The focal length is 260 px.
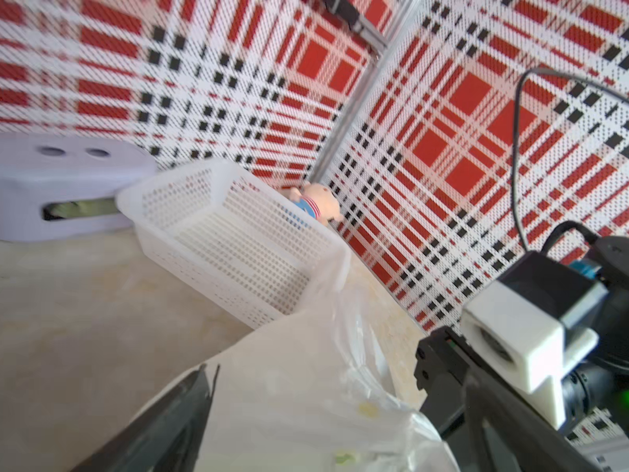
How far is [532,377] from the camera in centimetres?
9.8

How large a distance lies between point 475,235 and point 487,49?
0.404m

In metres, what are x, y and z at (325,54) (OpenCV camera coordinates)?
(0.029, -0.401, 0.621)

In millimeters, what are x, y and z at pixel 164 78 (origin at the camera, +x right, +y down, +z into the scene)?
(-253, -253, 472)

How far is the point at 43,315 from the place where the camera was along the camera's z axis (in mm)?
351

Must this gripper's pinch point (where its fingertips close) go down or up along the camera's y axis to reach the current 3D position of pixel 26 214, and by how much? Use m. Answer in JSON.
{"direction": "up", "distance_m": 0.075}

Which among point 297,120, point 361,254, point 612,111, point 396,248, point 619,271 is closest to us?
point 619,271

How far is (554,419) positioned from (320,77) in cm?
71.1

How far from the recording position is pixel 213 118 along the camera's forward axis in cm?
58.0

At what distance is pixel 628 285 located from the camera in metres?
0.137

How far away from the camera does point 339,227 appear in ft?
2.977

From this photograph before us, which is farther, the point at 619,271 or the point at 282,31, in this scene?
the point at 282,31

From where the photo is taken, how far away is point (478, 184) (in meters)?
0.620

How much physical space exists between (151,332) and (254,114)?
1.536 ft

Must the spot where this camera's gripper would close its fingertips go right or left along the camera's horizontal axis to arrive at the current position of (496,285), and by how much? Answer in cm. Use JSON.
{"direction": "right", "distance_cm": 7.5}

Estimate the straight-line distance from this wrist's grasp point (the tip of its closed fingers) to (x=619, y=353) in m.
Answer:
0.182

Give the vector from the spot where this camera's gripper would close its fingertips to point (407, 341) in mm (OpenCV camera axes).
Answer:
(220, 190, 533)

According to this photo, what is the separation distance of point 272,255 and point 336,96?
457mm

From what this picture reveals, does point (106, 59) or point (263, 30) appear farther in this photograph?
point (263, 30)

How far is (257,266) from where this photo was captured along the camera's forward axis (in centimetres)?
56.2

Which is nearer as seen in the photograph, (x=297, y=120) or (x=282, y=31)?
(x=282, y=31)

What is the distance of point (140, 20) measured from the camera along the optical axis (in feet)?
1.308

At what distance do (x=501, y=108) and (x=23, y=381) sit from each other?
88.0 centimetres

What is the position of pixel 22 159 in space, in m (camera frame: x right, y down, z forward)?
(-0.354, -0.087, 0.351)

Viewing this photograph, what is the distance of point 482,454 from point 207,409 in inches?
3.68

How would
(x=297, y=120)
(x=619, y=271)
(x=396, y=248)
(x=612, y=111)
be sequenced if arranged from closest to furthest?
(x=619, y=271) < (x=612, y=111) < (x=297, y=120) < (x=396, y=248)

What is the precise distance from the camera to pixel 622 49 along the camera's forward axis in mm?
439
